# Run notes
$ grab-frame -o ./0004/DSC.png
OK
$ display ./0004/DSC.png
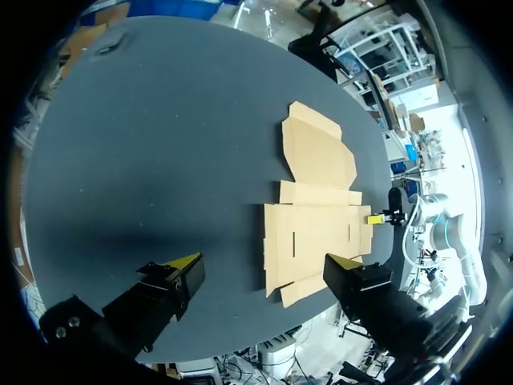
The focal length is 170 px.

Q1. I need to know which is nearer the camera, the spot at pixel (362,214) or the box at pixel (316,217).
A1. The box at pixel (316,217) is closest.

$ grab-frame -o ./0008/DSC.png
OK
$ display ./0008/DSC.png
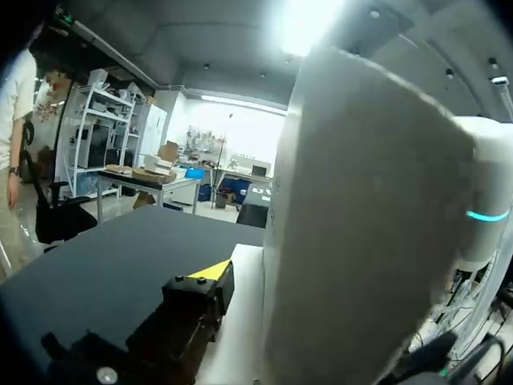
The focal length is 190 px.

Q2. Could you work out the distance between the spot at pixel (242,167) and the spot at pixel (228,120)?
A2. About 1304 millimetres apart.

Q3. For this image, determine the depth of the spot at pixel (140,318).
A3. Approximately 196 millimetres.

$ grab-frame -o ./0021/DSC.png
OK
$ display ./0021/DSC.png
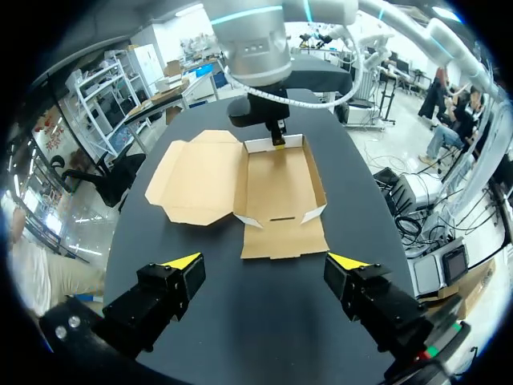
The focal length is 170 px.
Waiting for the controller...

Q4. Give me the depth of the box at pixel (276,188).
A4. That's 345 millimetres.

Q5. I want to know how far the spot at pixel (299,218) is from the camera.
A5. The spot at pixel (299,218) sits about 299 millimetres away.

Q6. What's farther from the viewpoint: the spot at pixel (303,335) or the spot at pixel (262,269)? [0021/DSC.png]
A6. I'd go with the spot at pixel (262,269).

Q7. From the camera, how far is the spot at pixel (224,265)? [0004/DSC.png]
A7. Looks like 214 millimetres.

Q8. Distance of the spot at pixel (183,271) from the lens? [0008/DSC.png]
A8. It's 362 millimetres away.

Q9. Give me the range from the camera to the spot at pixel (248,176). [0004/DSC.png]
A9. Maybe 249 millimetres.

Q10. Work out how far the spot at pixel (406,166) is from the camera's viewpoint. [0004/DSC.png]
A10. About 2994 millimetres.

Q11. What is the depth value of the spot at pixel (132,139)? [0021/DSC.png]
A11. Close to 2177 millimetres.

